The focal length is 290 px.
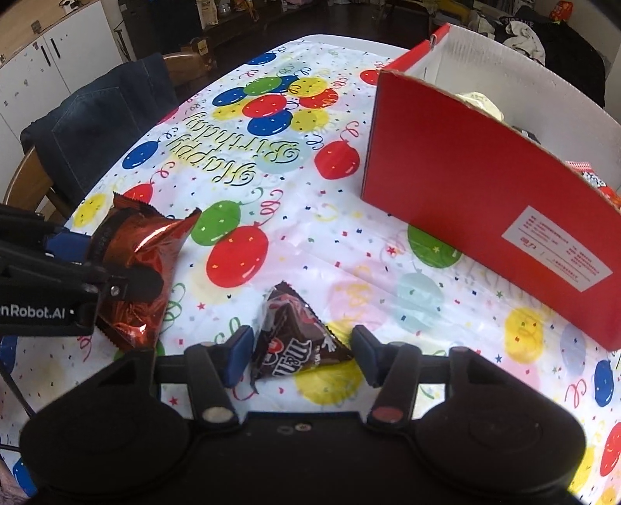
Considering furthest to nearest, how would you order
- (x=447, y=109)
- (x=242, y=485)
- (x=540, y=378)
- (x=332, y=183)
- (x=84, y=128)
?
(x=84, y=128) > (x=332, y=183) > (x=540, y=378) > (x=447, y=109) > (x=242, y=485)

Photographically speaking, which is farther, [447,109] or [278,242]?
[278,242]

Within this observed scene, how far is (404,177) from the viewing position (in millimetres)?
167

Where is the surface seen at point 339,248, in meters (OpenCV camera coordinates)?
(0.023, -0.011, 0.192)

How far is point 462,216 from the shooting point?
0.527 feet

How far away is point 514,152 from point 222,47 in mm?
2815

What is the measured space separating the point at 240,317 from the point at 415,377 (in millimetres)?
122

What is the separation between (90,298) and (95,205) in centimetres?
20.1

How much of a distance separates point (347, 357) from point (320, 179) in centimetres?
13.8

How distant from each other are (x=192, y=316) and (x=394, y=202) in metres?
0.16

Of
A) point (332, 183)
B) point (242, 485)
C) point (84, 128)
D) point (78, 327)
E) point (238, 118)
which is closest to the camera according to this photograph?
point (242, 485)

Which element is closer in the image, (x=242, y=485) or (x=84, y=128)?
(x=242, y=485)

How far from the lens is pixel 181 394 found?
15.1 centimetres

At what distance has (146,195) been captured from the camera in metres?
0.23

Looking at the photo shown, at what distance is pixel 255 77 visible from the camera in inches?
12.61

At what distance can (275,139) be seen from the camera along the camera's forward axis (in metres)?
0.25

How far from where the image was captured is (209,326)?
17.1 cm

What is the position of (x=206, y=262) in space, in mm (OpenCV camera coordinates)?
(-68, -1, 193)

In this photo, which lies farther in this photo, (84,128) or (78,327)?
(84,128)

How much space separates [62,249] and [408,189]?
22.1 centimetres

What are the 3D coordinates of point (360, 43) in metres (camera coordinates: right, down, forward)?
(0.096, -0.376, 0.380)

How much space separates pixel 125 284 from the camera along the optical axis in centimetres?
12.6

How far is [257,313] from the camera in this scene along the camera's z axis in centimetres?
17.4
